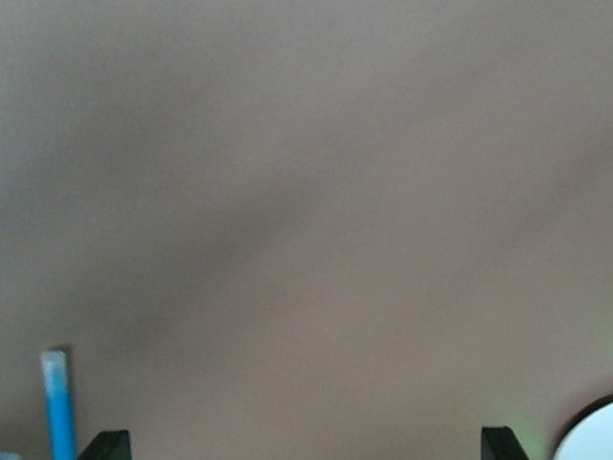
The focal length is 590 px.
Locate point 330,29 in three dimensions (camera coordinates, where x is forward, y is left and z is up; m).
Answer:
(0.374, -0.016, 0.127)

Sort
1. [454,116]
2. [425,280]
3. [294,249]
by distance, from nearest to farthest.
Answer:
1. [454,116]
2. [294,249]
3. [425,280]

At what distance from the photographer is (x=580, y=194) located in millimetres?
466

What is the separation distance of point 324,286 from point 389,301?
0.189ft

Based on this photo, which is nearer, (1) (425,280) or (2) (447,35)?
(2) (447,35)

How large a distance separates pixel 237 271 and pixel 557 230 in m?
0.26

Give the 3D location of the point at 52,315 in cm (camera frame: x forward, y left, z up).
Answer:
(43.7, 18.2, -6.2)

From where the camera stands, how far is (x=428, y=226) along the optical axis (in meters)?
0.46

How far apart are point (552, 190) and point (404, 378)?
0.682 feet

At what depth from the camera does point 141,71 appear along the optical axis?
368mm

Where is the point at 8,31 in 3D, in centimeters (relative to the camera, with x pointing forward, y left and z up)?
(34.7, 17.0, 11.4)

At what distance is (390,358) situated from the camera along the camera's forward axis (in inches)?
20.18

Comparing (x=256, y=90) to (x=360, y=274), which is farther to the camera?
(x=360, y=274)

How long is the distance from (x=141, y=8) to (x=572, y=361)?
0.48m

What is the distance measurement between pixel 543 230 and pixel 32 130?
0.38 m

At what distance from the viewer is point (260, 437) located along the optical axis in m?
0.53

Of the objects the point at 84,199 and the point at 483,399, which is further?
the point at 483,399

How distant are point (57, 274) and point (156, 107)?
140 millimetres

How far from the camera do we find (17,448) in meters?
0.49

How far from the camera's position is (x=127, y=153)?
0.39 metres

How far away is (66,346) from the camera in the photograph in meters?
0.45

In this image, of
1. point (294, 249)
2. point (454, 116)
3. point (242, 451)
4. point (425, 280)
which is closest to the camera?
point (454, 116)

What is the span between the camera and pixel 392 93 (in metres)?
0.40
